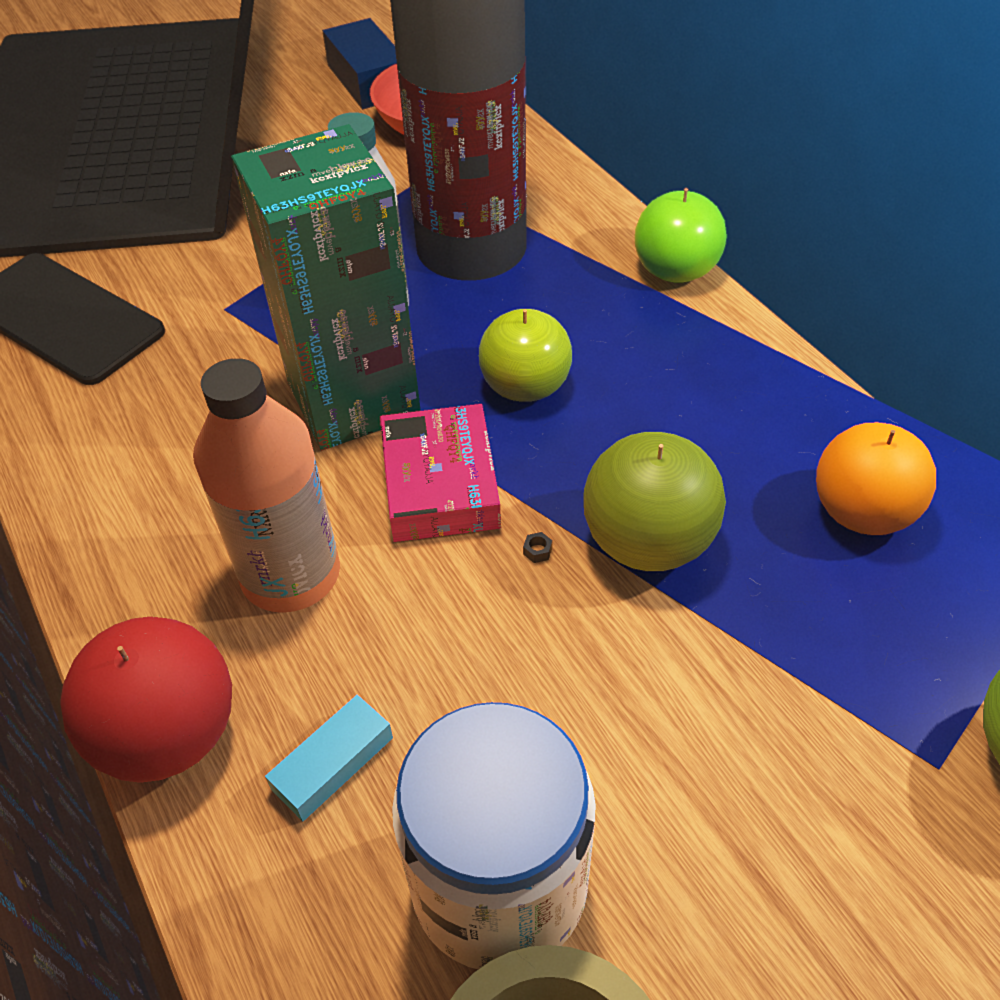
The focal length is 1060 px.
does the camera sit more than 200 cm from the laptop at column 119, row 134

No.

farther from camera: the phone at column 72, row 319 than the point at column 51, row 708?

No.

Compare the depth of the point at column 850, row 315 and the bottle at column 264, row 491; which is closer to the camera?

The bottle at column 264, row 491 is closer.

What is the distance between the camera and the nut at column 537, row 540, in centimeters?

About 65.2 cm from the camera.

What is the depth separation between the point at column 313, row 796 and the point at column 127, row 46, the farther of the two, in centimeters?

Roughly 50.1 cm farther from the camera.

